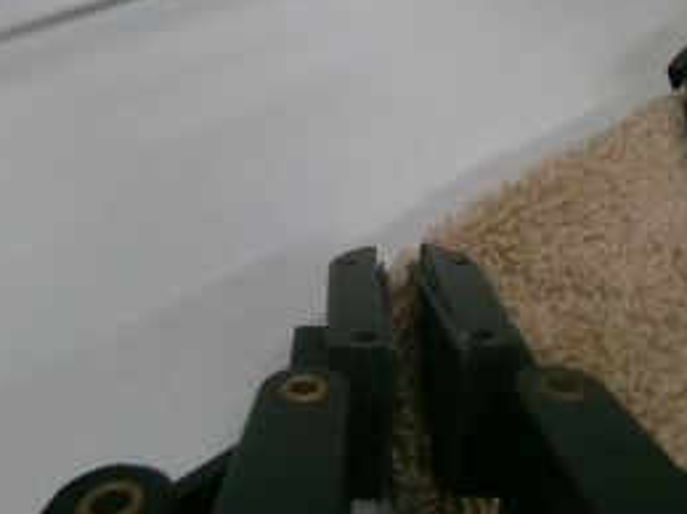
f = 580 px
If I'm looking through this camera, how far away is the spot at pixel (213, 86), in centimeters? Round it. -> Around 14 cm
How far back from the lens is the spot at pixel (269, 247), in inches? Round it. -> Around 5 in
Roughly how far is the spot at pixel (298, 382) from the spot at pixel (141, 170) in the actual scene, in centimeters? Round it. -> Around 7 cm
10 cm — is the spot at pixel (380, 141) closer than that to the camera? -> No
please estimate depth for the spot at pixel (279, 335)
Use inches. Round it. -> Around 4 in
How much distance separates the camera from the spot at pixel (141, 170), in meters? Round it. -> Around 0.12 m
